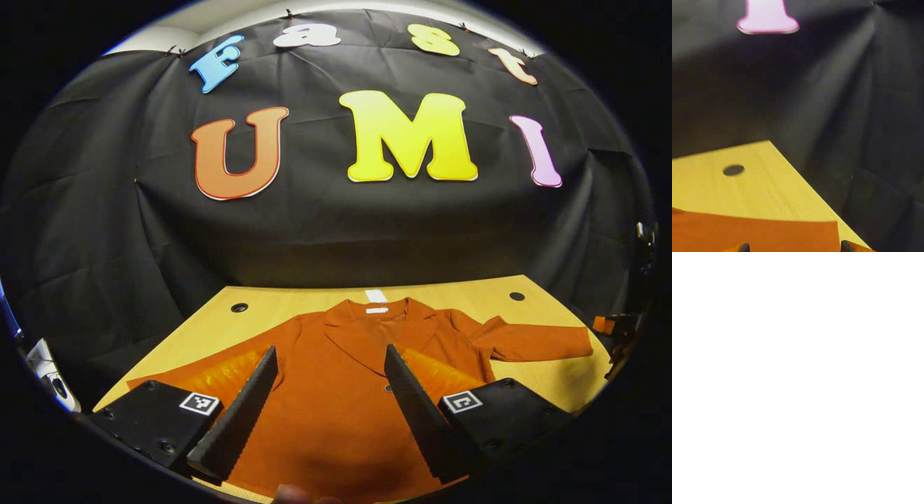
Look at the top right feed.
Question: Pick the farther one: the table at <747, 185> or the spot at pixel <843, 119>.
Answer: the spot at pixel <843, 119>

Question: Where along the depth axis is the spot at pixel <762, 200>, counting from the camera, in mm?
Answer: 326 millimetres

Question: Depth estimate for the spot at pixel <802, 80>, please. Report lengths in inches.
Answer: 23.2 inches

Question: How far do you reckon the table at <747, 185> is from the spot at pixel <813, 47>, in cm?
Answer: 48.9 centimetres

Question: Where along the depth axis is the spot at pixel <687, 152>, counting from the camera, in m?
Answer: 0.509 metres

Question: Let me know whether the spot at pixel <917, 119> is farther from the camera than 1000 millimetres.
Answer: no

